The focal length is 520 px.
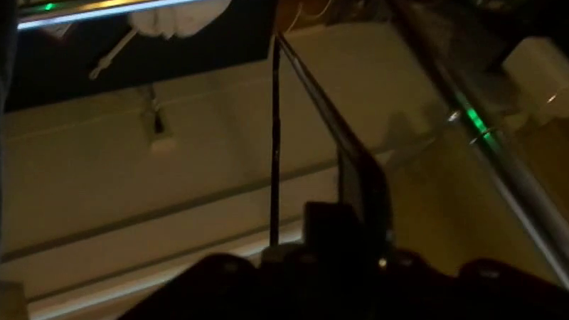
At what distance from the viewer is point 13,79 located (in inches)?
39.08

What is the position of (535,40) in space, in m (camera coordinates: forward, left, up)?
(1.420, -0.635, 0.303)

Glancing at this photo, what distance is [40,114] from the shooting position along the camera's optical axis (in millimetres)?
1553

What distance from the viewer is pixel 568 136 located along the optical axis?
1519mm

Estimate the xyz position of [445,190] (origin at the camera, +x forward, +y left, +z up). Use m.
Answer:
(1.416, -0.418, -0.082)

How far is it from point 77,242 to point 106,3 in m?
1.00

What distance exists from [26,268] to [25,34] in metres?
0.63

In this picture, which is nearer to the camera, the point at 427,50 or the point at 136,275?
the point at 427,50

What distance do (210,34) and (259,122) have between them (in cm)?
59.2

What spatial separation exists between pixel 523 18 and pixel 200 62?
1.03 meters

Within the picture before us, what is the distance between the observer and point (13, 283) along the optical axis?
120.7 centimetres

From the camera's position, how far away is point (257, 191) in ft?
4.95

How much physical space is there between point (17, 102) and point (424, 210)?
1.01 m

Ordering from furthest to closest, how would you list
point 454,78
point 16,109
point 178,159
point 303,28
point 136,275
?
point 303,28 → point 178,159 → point 136,275 → point 16,109 → point 454,78

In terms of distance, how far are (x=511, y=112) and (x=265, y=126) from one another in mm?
705

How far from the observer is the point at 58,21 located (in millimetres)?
462

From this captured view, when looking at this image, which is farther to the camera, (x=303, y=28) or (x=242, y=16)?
(x=303, y=28)

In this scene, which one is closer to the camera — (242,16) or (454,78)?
(454,78)

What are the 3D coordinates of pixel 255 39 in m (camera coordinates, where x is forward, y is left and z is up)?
(1.179, 0.066, 0.270)

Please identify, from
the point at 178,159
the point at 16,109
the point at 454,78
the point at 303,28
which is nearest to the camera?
the point at 454,78

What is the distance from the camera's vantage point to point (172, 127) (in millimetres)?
1608

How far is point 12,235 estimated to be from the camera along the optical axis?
51.29 inches

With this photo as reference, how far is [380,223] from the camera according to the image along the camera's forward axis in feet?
0.45
